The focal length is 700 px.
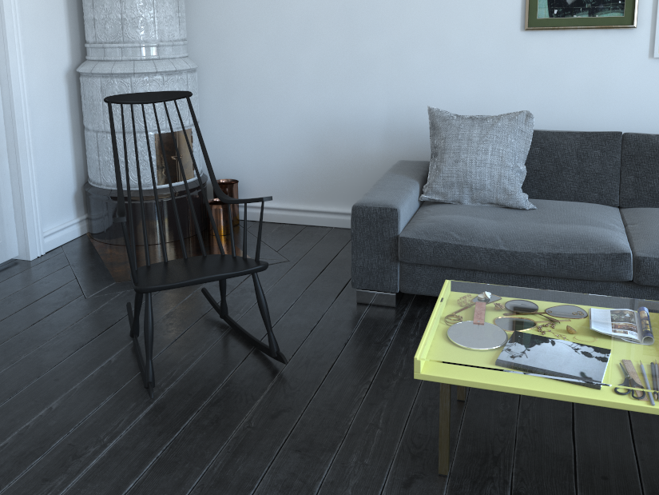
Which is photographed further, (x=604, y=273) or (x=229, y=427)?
(x=604, y=273)

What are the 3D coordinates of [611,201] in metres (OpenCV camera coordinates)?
(1.40, -0.23, 3.54)

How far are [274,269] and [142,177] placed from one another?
1.00 meters

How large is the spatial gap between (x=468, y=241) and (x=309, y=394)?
1001 mm

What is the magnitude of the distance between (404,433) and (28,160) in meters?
2.65

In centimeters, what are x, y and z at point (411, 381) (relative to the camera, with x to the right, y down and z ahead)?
(30, 48, 267)

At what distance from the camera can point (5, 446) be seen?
7.56 feet

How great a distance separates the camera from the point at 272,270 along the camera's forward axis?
3775mm

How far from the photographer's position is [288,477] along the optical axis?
2.16 metres

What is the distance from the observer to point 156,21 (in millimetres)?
3895

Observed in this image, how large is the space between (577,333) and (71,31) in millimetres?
9584

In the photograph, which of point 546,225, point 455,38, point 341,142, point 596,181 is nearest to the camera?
point 546,225

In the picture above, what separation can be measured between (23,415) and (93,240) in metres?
1.96

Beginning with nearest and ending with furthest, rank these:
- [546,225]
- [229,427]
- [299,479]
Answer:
1. [299,479]
2. [229,427]
3. [546,225]

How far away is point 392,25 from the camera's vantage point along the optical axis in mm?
4000

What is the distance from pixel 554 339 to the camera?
37.6ft

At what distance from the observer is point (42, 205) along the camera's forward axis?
13.2 ft

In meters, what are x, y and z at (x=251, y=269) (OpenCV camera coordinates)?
(-0.30, 0.08, 2.67)

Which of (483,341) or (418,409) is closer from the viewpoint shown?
(418,409)

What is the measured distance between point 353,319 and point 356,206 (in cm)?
50

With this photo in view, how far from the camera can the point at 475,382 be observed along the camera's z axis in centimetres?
196

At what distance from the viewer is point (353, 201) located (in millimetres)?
4418

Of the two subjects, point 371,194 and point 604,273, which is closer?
point 604,273
